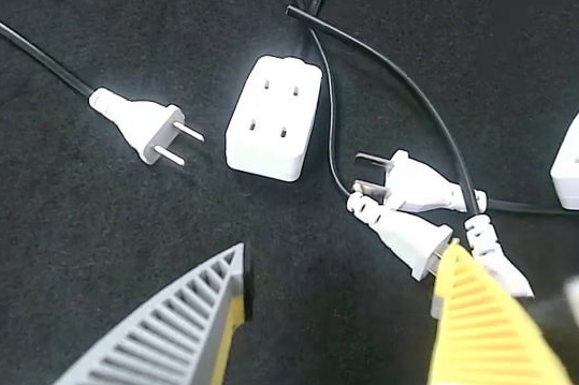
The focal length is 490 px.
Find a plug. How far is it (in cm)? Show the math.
Position in the image: (149, 126)
Opposite edges: (126, 140), (162, 106)
Size in pixels = √((162 - 126)² + (140 - 106)²) = 50 px
Real size ≈ 1.9 cm
Depth = focal length · real size / size in pixels = 490 · 1.9 / 50 = 18.6 cm
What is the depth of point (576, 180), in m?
0.18
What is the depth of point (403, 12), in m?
0.24
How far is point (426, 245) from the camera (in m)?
0.17
